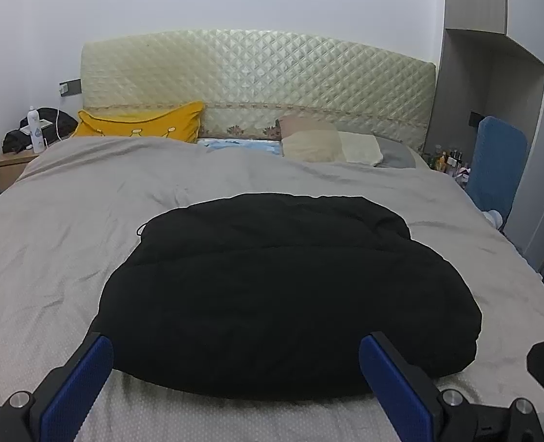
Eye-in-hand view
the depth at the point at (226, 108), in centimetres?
130.7 centimetres
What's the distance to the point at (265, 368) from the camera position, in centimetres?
29.0 centimetres
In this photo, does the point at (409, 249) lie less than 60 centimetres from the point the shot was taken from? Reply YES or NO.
YES
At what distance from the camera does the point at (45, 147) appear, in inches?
42.1 inches
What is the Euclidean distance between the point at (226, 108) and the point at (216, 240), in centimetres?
107.6 centimetres
